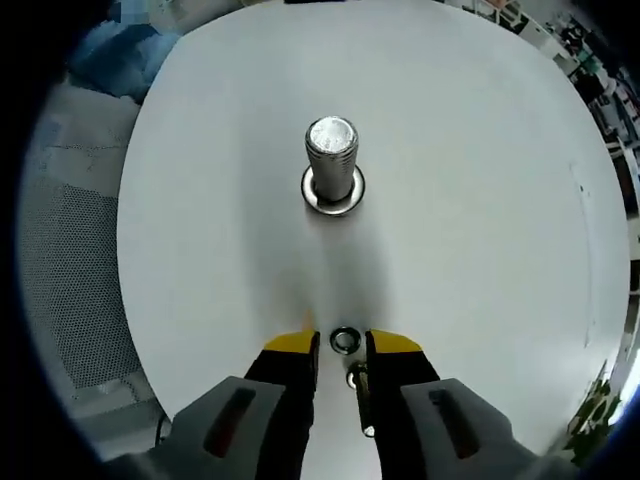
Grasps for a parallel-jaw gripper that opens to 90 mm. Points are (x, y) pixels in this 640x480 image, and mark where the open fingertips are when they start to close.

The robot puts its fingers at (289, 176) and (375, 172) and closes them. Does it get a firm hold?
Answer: Yes

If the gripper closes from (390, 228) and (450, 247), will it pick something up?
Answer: No

